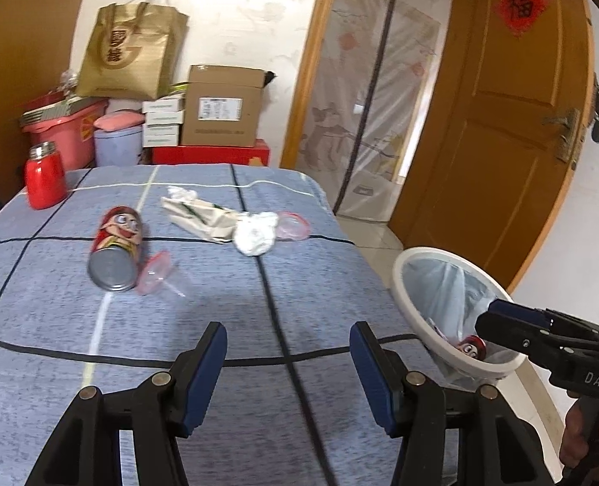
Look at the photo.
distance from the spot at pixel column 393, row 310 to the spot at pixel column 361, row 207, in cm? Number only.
141.3
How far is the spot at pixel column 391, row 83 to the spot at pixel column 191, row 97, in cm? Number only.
105.7
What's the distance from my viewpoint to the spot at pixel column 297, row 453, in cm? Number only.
12.8
